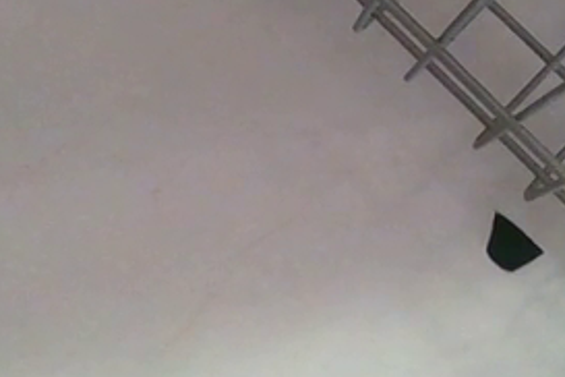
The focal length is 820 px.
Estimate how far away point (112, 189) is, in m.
0.332
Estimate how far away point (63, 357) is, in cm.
30.9
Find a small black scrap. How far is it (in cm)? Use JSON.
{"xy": [510, 241], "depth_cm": 36.0}
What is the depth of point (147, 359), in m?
0.314
